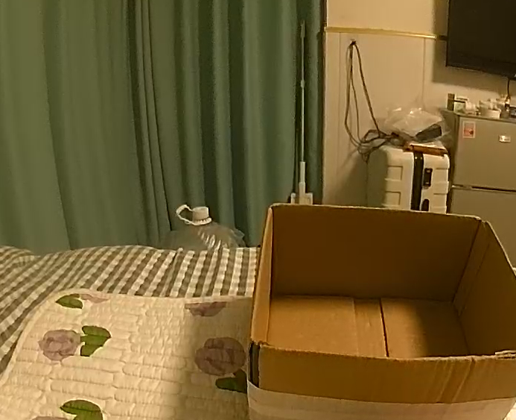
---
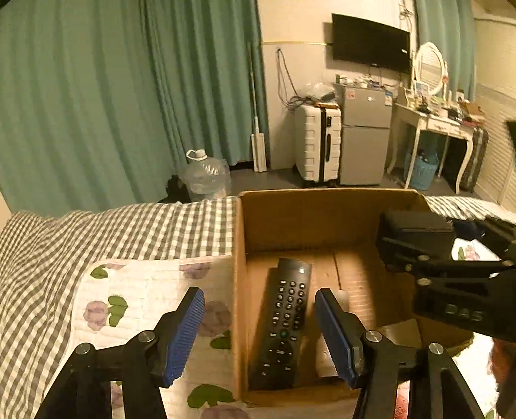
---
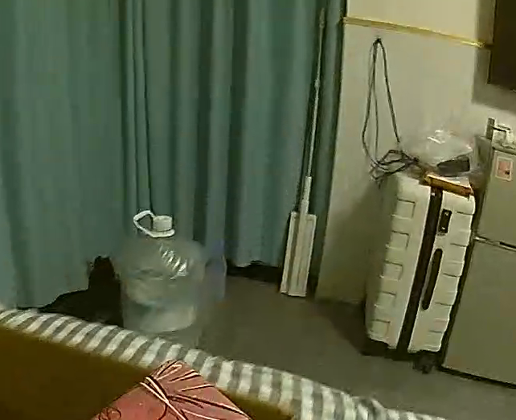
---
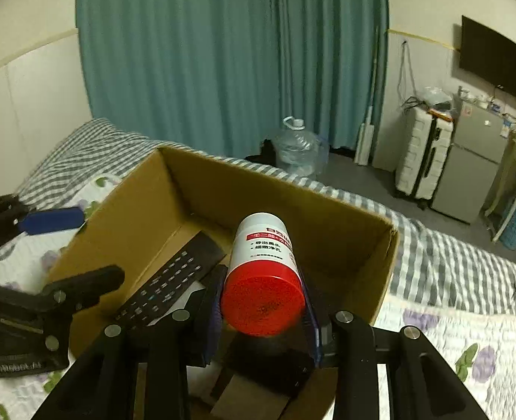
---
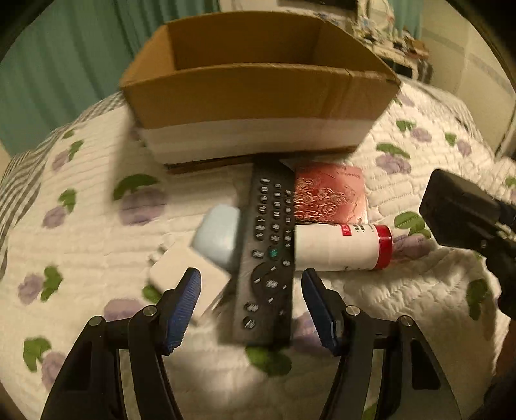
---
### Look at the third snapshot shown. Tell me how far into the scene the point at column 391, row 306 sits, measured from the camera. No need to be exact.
5ft

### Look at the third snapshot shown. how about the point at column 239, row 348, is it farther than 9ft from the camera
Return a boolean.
false

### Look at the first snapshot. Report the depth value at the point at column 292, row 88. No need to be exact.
7ft

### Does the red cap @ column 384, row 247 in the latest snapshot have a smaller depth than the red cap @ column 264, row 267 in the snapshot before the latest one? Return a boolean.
false

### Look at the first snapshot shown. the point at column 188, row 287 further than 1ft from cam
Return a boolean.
true

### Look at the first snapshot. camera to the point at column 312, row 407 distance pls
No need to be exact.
1ft

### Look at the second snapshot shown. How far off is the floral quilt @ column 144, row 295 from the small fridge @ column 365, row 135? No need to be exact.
6ft

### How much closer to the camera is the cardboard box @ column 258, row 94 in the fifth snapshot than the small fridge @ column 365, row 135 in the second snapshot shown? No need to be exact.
5ft

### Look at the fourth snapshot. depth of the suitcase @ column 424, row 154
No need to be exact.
4ft

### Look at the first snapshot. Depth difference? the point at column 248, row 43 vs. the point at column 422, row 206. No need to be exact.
1ft

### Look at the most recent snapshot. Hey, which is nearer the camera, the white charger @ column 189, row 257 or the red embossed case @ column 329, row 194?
the white charger

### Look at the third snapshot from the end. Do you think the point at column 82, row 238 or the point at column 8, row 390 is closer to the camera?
the point at column 8, row 390

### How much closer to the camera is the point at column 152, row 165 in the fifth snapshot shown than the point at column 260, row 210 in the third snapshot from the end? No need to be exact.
6ft

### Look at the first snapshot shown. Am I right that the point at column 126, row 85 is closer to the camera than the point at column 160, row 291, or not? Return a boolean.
false

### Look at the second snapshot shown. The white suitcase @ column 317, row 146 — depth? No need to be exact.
5ft

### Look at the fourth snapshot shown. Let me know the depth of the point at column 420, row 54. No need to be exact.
3ft

